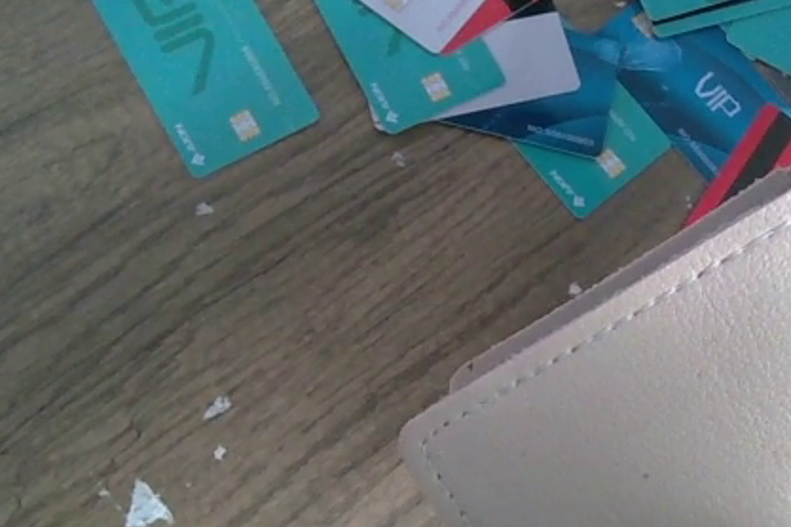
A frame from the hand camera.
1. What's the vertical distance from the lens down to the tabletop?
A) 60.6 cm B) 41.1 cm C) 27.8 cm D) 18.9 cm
C
